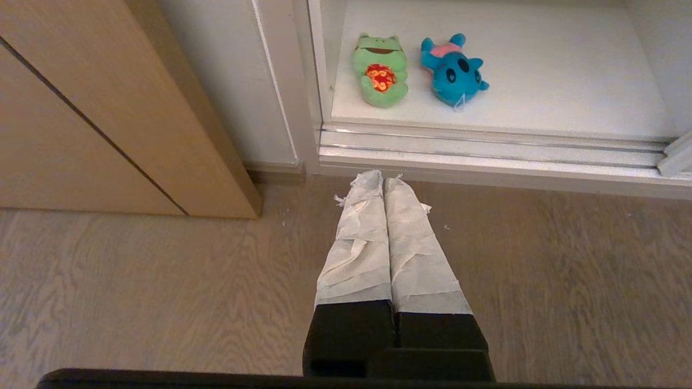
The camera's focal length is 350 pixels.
- Report the depth value at the spot at x=261, y=181.
(a) 1.354m
(b) 2.301m
(c) 0.797m
- (c)
- does the blue plush @ x=452, y=71 exceed 2m in distance from the camera
(a) Yes
(b) No
- (b)
- Distance, the blue plush @ x=452, y=71 to the spot at x=199, y=323?
(a) 0.722m
(b) 0.405m
- (a)
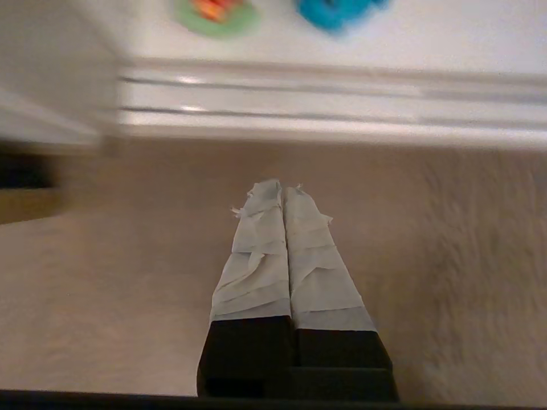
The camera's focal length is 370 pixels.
- Report the depth value at the spot at x=53, y=308.
(a) 1.041m
(b) 0.178m
(c) 0.578m
(d) 0.321m
- (c)
- does the spot at x=107, y=247 exceed 0.29m in distance from the camera
(a) Yes
(b) No
- (a)
- Distance, the door track @ x=333, y=103 to the spot at x=143, y=231?
(a) 0.770m
(b) 0.361m
- (b)
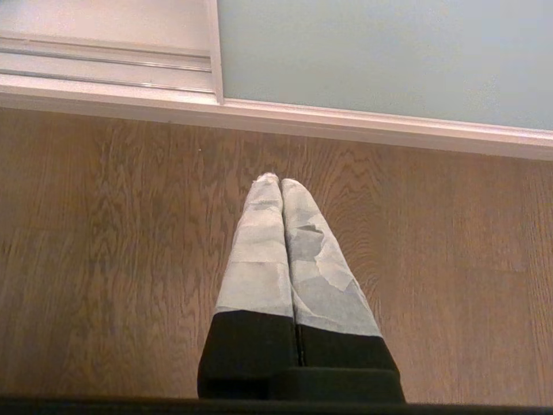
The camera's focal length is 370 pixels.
- Report the depth value at the door @ x=414, y=57.
(a) 0.986m
(b) 0.494m
- (b)
- does the spot at x=498, y=85 exceed 1.1m in distance from the camera
(a) No
(b) Yes
- (a)
- Distance, the door @ x=414, y=57 to the spot at x=498, y=85?
(a) 0.070m
(b) 0.144m
(c) 0.034m
- (b)
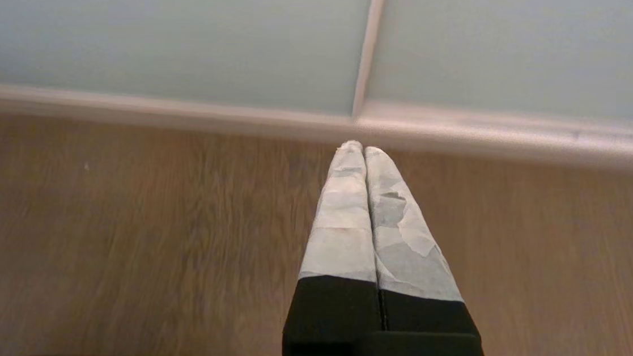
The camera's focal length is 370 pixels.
- Report the depth value at the wood floor @ x=132, y=242.
(a) 1.495m
(b) 0.707m
- (b)
- does the spot at x=521, y=142 exceed 0.5m in distance from the camera
(a) Yes
(b) No
- (a)
- Distance, the wood floor @ x=132, y=242 to the spot at x=547, y=312?
(a) 1.653m
(b) 0.804m
(c) 0.391m
- (b)
